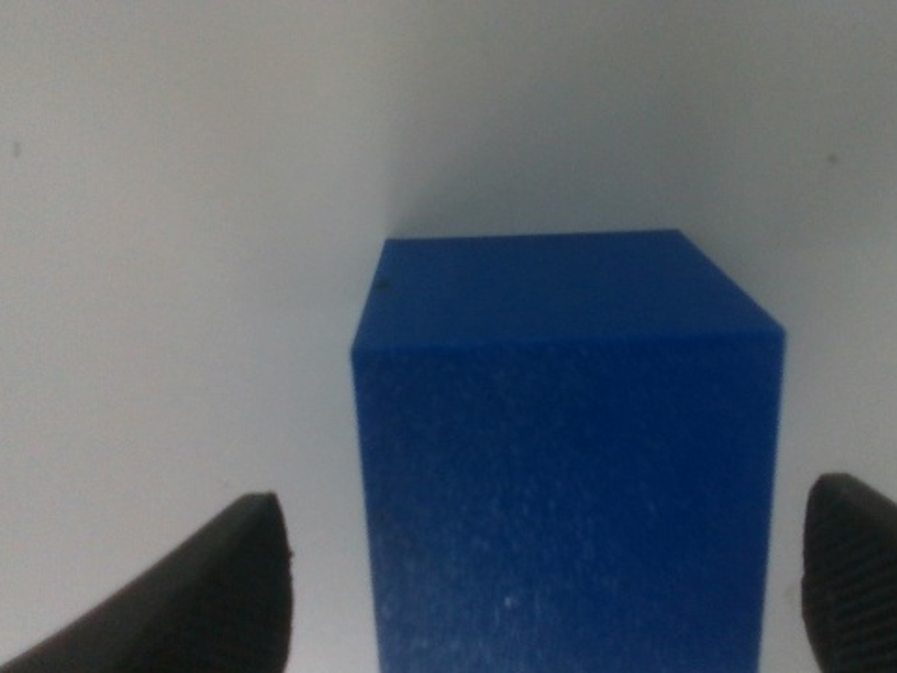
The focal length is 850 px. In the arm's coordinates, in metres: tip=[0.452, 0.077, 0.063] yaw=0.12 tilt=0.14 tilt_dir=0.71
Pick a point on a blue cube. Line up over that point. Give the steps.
Blue cube: at (569, 356)
Spot straight below the gripper: (552, 557)
Error right in the image ≈ 0.003 m
Error up in the image ≈ 0.030 m
Image right, in the arm's axes = (cos(yaw), sin(yaw)) = (cos(0.12), sin(0.12)) = (0.993, 0.120)
Image up, in the arm's axes = (-sin(yaw), cos(yaw)) = (-0.120, 0.993)
Move = error right · image right + error up · image up = 0.003 · (0.993, 0.120) + 0.030 · (-0.120, 0.993) = (-0.001, 0.030) m
Goal = tip + move = (0.452, 0.077) + (-0.001, 0.030) = (0.451, 0.107) m
Distance to move = √((-0.001)² + 0.030²) = 0.030 m
Already lined up (within 0.02 m)? 0.030 ≥ 0.02, so no
